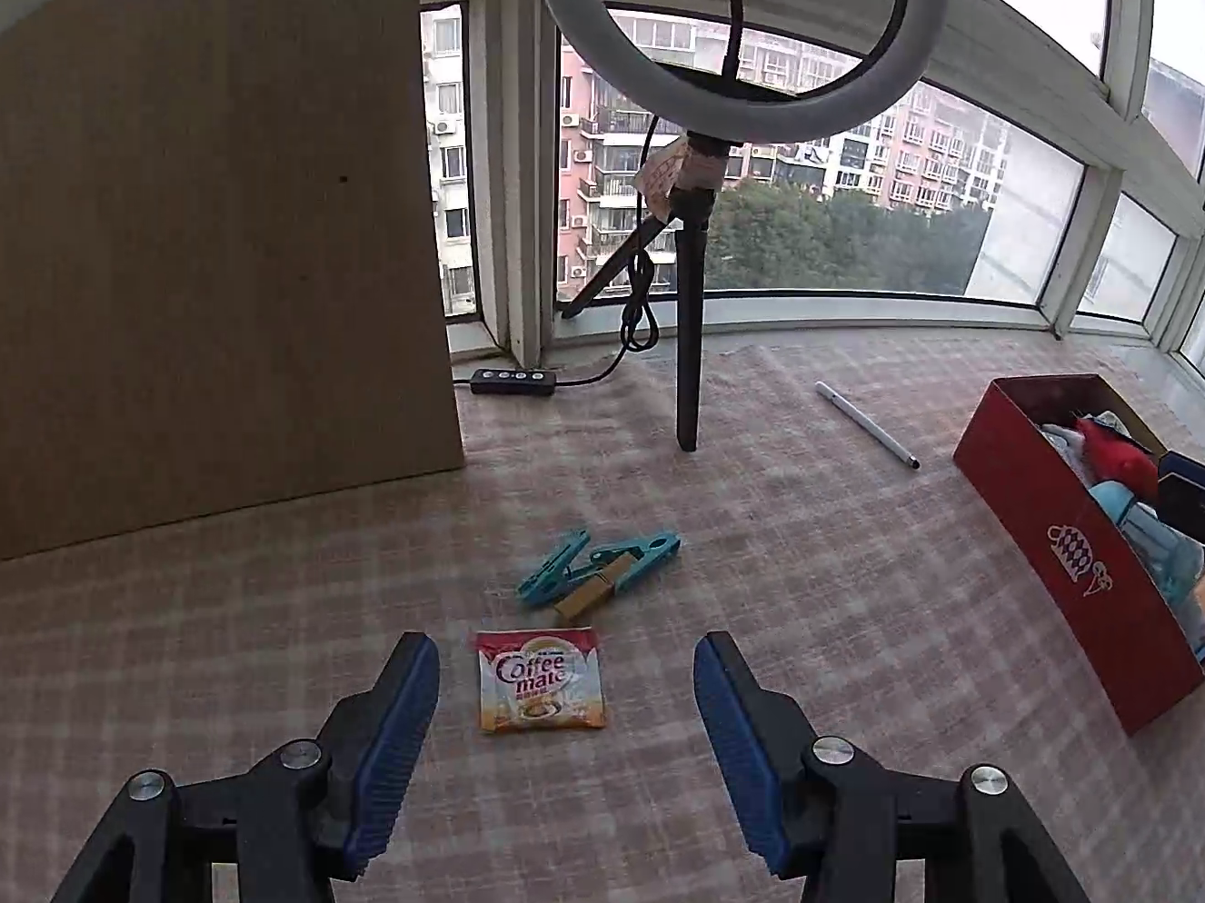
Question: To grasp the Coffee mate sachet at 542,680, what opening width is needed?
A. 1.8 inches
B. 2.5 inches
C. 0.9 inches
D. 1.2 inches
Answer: B. 2.5 inches

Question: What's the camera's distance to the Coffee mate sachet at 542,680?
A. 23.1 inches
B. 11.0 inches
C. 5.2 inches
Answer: B. 11.0 inches

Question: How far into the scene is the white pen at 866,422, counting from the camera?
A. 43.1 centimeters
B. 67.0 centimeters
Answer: A. 43.1 centimeters

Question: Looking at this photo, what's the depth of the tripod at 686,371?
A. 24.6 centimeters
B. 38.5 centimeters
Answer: B. 38.5 centimeters

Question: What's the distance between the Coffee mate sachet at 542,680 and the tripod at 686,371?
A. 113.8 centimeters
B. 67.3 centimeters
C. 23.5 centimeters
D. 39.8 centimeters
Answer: C. 23.5 centimeters

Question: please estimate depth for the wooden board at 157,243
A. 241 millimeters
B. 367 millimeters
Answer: A. 241 millimeters

